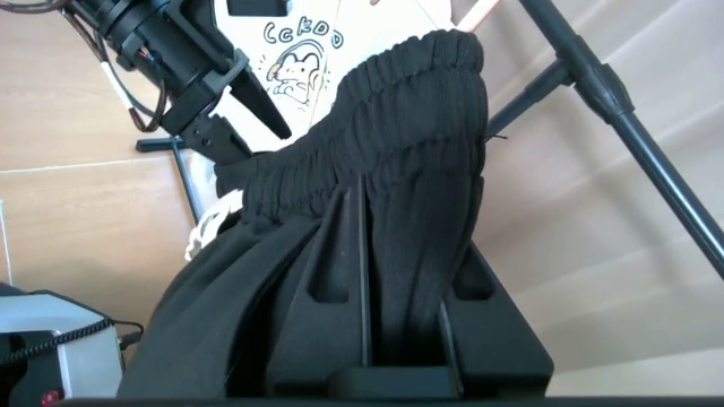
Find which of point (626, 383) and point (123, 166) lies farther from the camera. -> point (123, 166)
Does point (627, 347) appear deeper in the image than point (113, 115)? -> no
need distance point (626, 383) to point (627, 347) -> 6.1 cm
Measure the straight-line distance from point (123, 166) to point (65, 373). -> 71.8 cm
